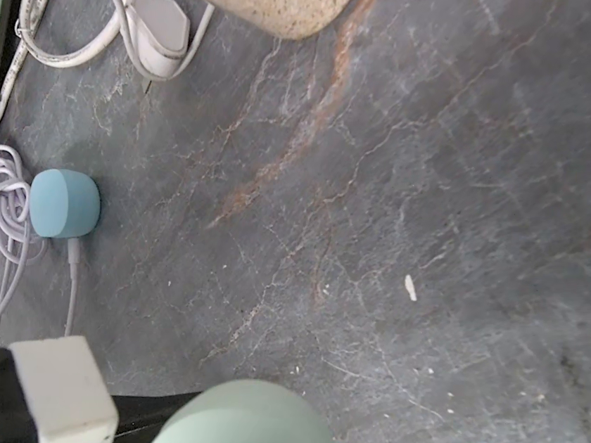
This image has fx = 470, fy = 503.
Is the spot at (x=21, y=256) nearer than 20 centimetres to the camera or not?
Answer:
no
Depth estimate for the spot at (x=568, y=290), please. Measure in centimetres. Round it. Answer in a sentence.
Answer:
Along the camera's viewing axis, the spot at (x=568, y=290) is 16 centimetres out.
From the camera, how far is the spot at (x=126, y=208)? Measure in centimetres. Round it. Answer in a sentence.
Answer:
The camera is separated from the spot at (x=126, y=208) by 34 centimetres.
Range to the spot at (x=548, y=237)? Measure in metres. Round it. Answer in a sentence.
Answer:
The estimated depth of the spot at (x=548, y=237) from the camera is 0.17 metres.
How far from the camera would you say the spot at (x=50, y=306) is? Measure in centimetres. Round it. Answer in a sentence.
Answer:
The camera is separated from the spot at (x=50, y=306) by 39 centimetres.
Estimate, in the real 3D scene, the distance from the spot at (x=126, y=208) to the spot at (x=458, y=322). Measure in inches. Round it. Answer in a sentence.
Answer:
From the spot at (x=126, y=208) to the spot at (x=458, y=322) it is 10 inches.
